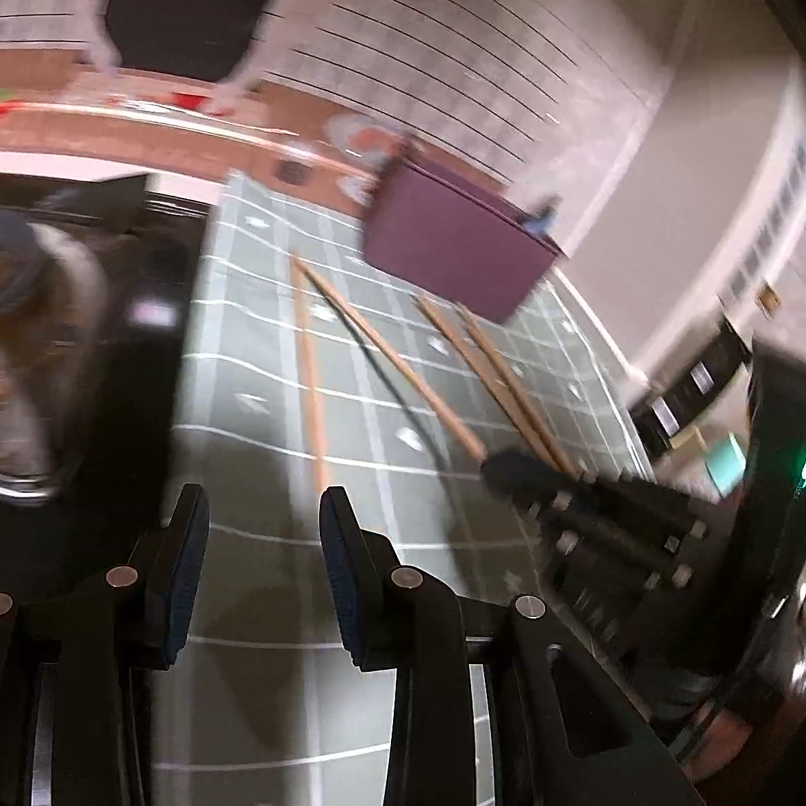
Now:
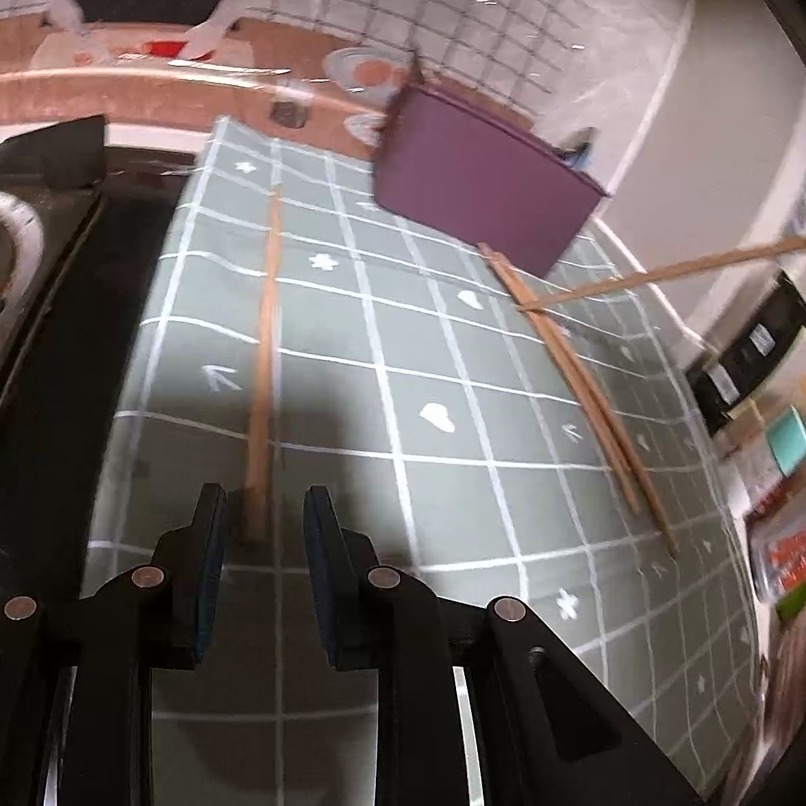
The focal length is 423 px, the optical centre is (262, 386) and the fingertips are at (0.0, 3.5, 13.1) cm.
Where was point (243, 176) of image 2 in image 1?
[257, 232]
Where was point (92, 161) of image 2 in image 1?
[134, 211]
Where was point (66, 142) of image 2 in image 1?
[117, 194]
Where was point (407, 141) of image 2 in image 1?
[394, 207]
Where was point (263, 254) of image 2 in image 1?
[274, 304]
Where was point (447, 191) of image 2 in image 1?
[424, 252]
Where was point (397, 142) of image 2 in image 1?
[385, 206]
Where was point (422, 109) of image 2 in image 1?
[410, 184]
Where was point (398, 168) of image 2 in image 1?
[384, 229]
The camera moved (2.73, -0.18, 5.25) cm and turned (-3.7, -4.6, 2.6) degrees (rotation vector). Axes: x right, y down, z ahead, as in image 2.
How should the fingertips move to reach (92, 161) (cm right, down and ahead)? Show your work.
In image 1: (134, 211)
Lens distortion: too large to triangulate
Estimated depth ≈ 20.0 cm
Right of the camera ≈ -9.6 cm
Down from the camera ≈ -12.7 cm
Offset = (right, down, depth) − fingertips = (-9.6, -12.7, 20.0) − (0.0, 3.5, 13.1) = (-9.6, -16.2, 6.9) cm
Between the fingers? no
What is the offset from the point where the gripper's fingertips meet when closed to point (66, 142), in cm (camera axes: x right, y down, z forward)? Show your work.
In image 1: (117, 194)
Lens distortion: too large to triangulate
Estimated depth ≈ 17.9 cm
Right of the camera ≈ -10.4 cm
Down from the camera ≈ -12.9 cm
Offset = (right, down, depth) − fingertips = (-10.4, -12.9, 17.9) − (0.0, 3.5, 13.1) = (-10.4, -16.4, 4.8) cm
Between the fingers? no
